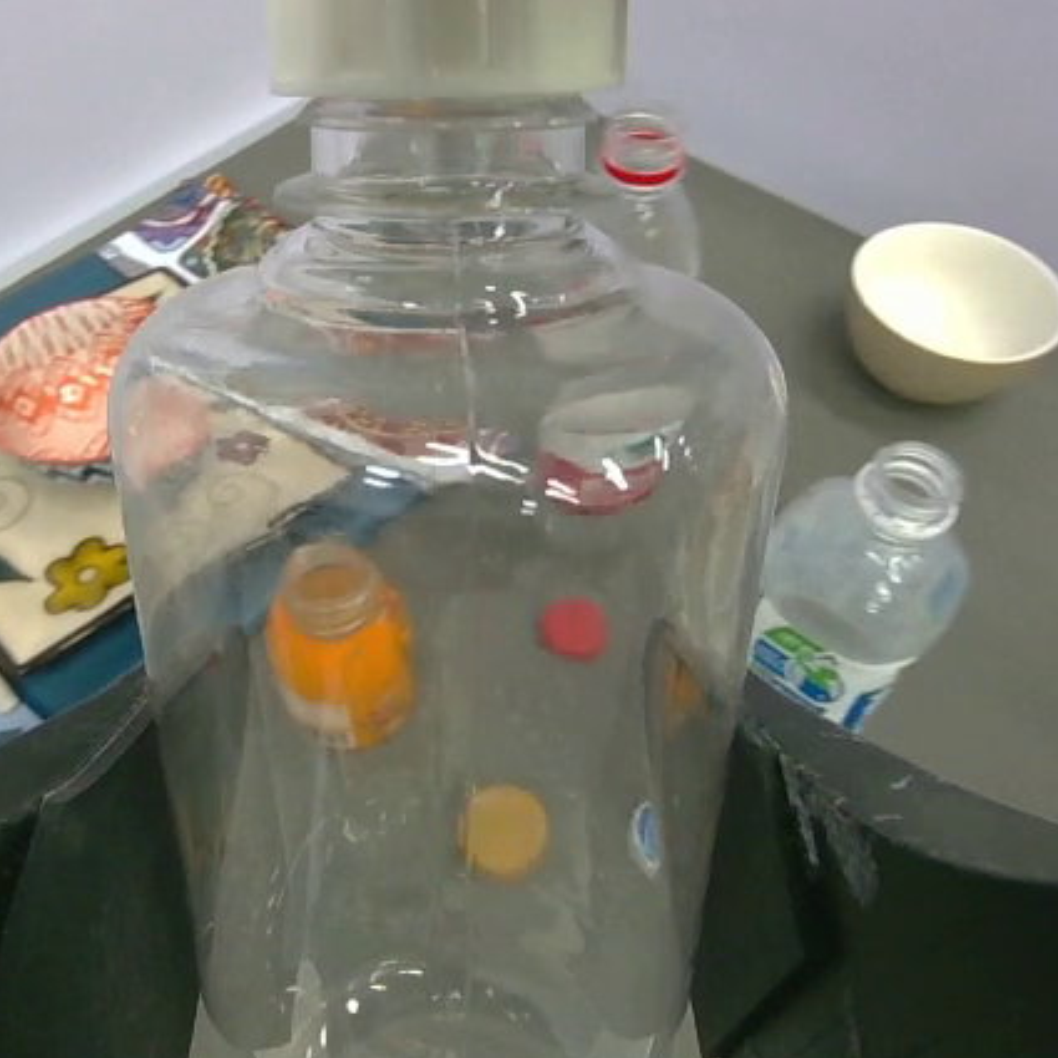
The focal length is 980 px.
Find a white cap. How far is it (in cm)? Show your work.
Position in the image: (389, 6)
Opposite edges: (270, 8), (623, 8)
Apparent size = 623 - 270 = 353 px
Physical size ≈ 2.9 cm
Distance = focal length × physical size / apparent size = 980 × 2.9 / 353 = 8.1 cm
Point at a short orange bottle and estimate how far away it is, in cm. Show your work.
Position in the image: (339, 626)
Opposite edges: (267, 643), (409, 643)
Apparent size = 409 - 267 = 142 px
Physical size ≈ 1.2 cm
Distance = focal length × physical size / apparent size = 980 × 1.2 / 142 = 8.3 cm
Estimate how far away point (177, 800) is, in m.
0.109
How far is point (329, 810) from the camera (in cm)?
8.5
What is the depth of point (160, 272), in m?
0.629
